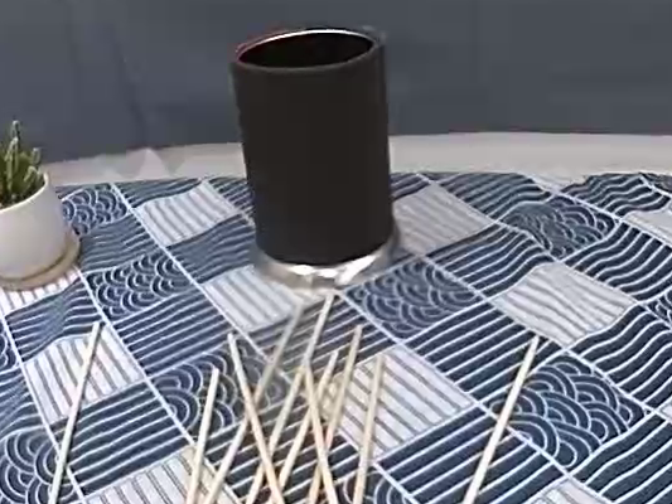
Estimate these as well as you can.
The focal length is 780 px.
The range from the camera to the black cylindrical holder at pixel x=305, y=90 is 48.0 centimeters.
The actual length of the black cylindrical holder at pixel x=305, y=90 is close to 19.3 centimeters.
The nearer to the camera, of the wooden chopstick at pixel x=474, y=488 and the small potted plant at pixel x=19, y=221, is the wooden chopstick.
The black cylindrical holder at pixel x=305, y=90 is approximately 10.0 centimeters in width.
